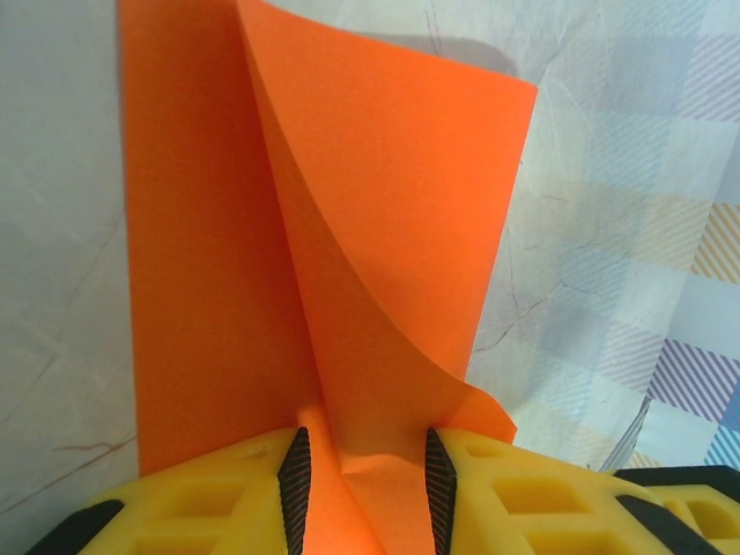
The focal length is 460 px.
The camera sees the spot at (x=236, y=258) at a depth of 7.0 cm.
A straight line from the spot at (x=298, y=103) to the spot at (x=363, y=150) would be 1.6 cm long.
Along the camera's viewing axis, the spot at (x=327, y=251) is 8.3 cm out.
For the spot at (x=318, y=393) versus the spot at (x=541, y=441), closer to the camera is the spot at (x=318, y=393).
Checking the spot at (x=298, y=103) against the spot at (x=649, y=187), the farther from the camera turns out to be the spot at (x=649, y=187).
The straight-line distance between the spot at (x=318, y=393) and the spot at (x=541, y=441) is 19.4 cm.
